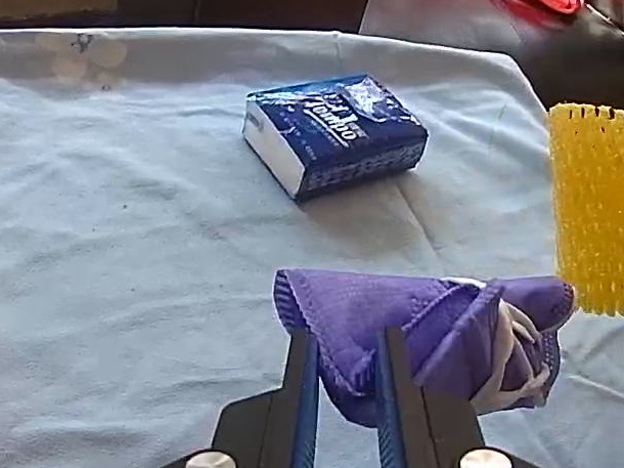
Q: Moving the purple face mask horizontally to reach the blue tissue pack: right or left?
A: Left
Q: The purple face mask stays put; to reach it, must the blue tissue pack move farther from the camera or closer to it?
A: Closer
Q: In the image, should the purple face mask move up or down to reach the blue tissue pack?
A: Up
